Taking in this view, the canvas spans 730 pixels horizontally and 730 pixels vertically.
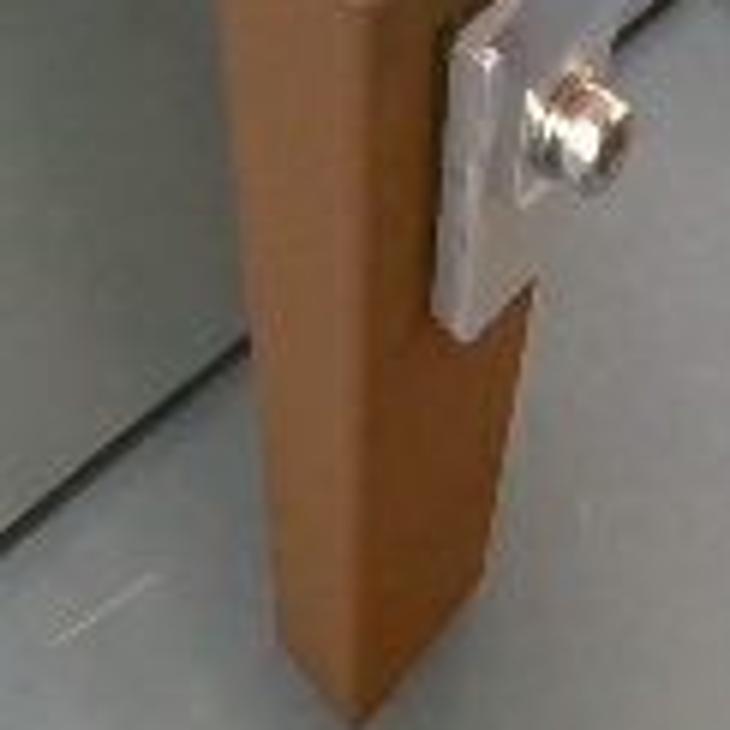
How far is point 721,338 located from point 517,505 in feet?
0.257

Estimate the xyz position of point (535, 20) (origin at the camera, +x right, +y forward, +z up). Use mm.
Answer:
(21, 117, 32)

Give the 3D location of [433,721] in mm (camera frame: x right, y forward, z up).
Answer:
(17, 222, -64)

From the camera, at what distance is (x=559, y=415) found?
26.4cm

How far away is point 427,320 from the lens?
0.156m

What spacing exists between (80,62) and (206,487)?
88mm

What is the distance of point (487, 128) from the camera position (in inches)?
4.87

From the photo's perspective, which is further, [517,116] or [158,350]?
[158,350]

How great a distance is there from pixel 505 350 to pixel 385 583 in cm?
4.4

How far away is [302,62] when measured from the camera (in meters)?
0.122

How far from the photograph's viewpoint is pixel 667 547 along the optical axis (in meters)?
0.245

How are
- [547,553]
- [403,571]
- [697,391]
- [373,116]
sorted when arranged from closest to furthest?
[373,116] < [403,571] < [547,553] < [697,391]

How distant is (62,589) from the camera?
237mm

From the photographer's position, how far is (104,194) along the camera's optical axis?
9.63 inches

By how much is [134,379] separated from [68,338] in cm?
1.9

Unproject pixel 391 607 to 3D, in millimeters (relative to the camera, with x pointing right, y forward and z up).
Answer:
(6, 203, -40)

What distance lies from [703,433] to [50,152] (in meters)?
0.184

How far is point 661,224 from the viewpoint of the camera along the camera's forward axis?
0.982ft

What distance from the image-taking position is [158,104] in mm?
251

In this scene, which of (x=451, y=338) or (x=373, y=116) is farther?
(x=451, y=338)

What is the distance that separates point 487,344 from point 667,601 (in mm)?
94

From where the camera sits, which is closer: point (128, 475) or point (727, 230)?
point (128, 475)

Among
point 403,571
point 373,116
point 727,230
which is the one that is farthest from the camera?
point 727,230
